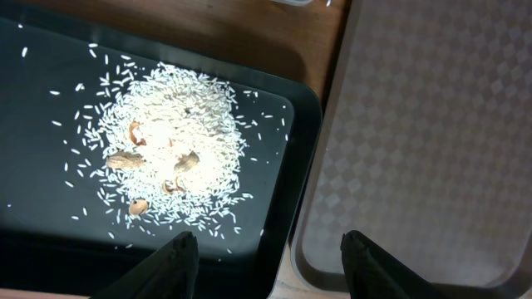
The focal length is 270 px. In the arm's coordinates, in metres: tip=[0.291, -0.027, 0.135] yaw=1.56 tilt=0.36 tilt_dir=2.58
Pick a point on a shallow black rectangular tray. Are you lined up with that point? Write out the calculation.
Shallow black rectangular tray: pixel (63, 261)
Going straight down, the gripper lands at: (235, 164)
Gap right in the image: about -0.137 m
Gap up in the image: about -0.073 m
Image right, in the arm's axes = (cos(yaw), sin(yaw)) = (cos(1.56), sin(1.56)) = (0.011, 1.000)
Image up, in the arm's axes = (-sin(yaw), cos(yaw)) = (-1.000, 0.011)
Move = gap right * image right + gap up * image up = -0.137 * (0.011, 1.000) + (-0.073) * (-1.000, 0.011) = (0.071, -0.138) m
Target = tip + move = (0.291, -0.027) + (0.071, -0.138) = (0.362, -0.165) m
Length of the move = sqrt(0.071^2 + (-0.138)^2) = 0.155 m
Lined up (within 0.02 m)? 0.155 >= 0.02, so no
